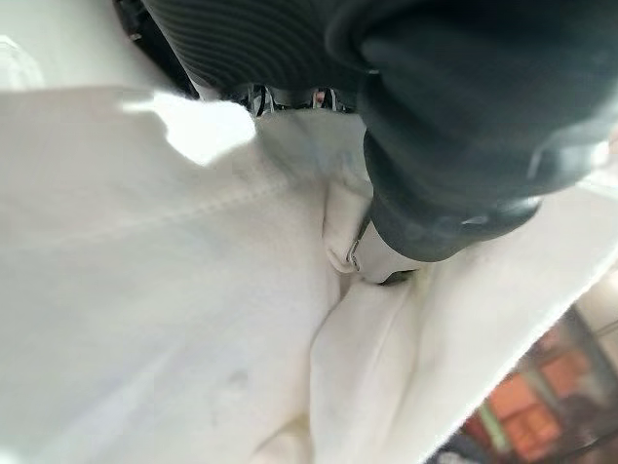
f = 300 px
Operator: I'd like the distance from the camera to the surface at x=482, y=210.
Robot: 73 mm
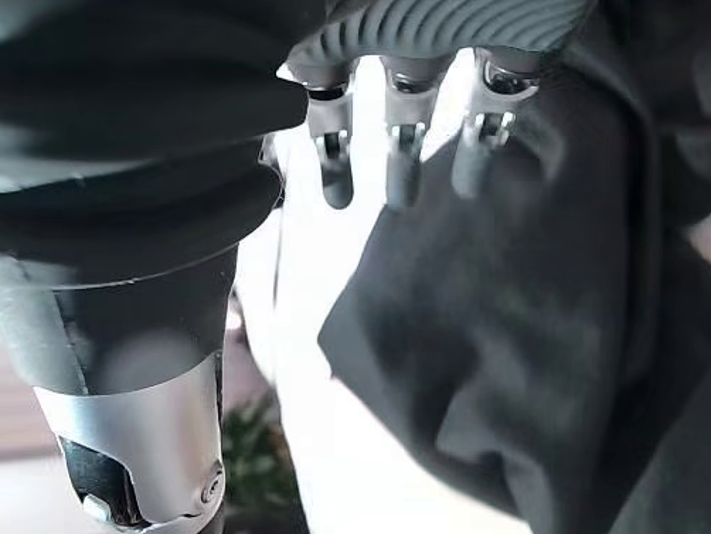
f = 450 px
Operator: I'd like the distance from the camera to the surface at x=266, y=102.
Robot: 63 mm
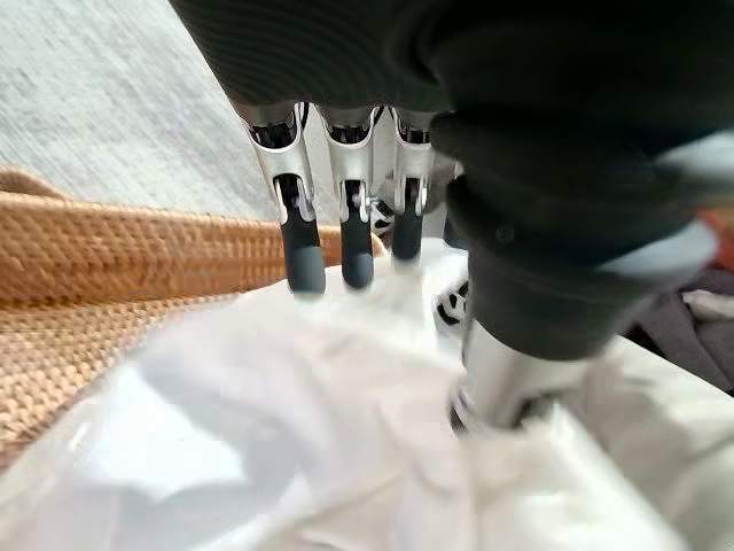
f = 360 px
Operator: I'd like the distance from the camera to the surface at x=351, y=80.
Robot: 68 mm
